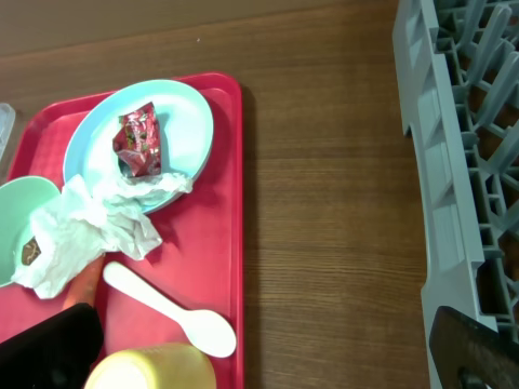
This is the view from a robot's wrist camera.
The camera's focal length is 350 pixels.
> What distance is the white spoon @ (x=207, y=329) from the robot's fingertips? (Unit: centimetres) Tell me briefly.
Looks like 22.3 centimetres.
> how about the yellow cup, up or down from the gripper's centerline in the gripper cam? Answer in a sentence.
Move down in the image.
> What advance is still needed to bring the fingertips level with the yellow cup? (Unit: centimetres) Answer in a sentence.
It's 9.4 centimetres.
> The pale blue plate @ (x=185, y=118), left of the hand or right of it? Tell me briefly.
Looks like left.
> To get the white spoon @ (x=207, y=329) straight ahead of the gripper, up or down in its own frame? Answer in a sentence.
Move the gripper down.
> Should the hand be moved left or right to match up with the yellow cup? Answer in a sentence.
It's left for the yellow cup.
